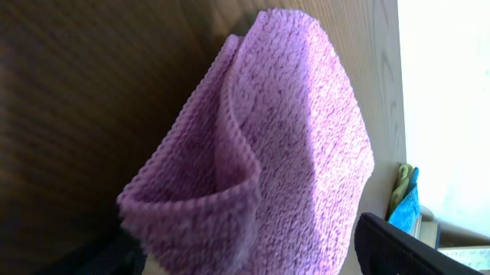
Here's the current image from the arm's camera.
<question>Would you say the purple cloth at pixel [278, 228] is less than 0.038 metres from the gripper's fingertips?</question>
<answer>Yep.</answer>
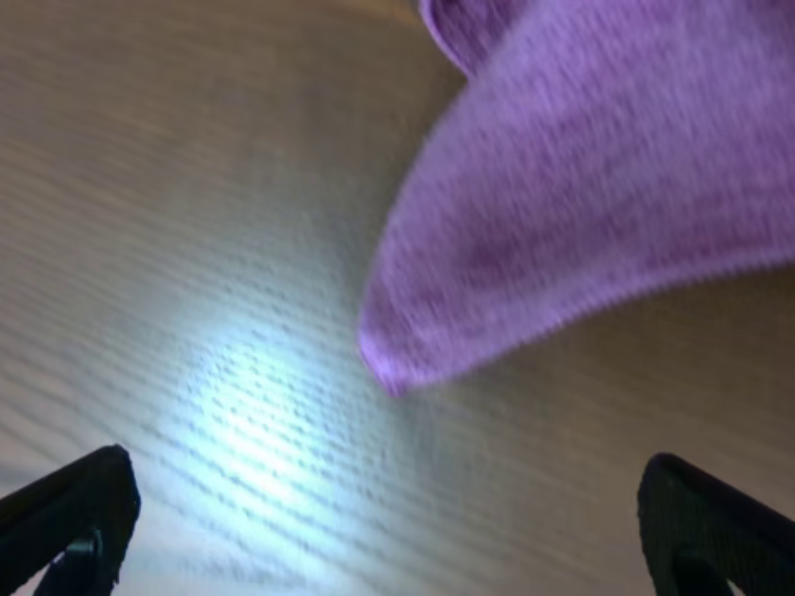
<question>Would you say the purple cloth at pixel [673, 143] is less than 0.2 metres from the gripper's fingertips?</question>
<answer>Yep.</answer>
